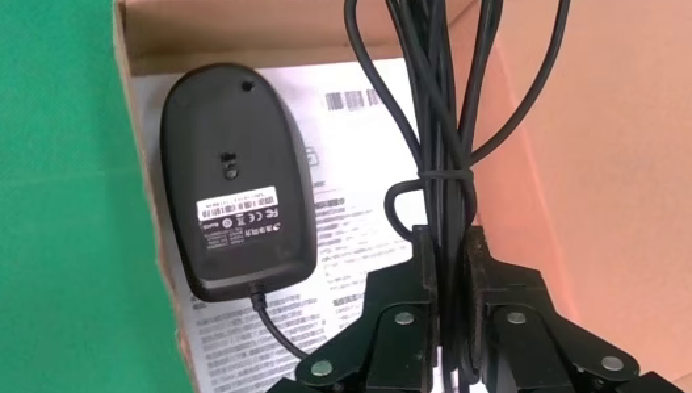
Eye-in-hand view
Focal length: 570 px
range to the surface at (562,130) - 29.2 centimeters.
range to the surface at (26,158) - 25.8 centimeters.
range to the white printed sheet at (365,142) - 31.3 centimeters.
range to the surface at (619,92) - 31.2 centimeters.
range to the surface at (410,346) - 10.3 centimeters.
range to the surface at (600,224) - 28.8 centimeters.
